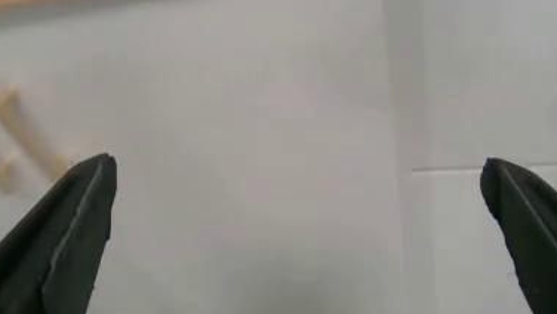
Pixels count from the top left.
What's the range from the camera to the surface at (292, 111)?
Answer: 41.6 cm
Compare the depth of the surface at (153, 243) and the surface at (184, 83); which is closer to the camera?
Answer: the surface at (184, 83)
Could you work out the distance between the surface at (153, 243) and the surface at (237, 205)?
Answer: 16.1 cm
